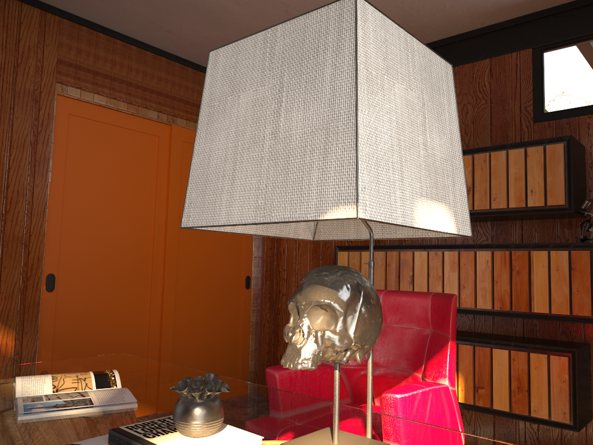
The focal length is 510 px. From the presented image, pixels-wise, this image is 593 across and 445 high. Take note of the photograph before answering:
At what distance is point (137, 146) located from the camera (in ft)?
11.7

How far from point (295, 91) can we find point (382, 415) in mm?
1090

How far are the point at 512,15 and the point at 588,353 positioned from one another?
1968mm

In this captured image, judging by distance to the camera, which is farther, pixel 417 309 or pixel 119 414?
pixel 417 309

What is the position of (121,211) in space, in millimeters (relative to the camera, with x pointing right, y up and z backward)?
(-1181, 72, -3461)

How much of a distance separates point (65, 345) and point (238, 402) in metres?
2.03

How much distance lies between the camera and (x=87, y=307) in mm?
3259

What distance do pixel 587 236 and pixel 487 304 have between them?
2.13 ft

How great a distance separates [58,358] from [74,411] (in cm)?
195

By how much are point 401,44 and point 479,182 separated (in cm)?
232

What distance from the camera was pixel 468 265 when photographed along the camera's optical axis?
284cm

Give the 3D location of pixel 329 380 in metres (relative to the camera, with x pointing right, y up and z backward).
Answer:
(0.14, -0.66, -2.14)

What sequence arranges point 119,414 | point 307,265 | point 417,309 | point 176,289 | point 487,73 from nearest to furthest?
point 119,414
point 417,309
point 487,73
point 176,289
point 307,265

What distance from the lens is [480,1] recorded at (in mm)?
2914

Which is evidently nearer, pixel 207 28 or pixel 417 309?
pixel 417 309

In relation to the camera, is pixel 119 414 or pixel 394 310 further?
pixel 394 310

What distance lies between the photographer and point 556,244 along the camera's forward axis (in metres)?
2.58

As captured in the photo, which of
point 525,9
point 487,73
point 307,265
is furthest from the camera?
point 307,265

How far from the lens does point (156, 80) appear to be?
144 inches

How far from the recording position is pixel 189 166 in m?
3.87

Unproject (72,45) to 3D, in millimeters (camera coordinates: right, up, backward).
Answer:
(-1395, 1100, -3193)

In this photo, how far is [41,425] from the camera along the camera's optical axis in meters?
1.27

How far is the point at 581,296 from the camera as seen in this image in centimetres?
247
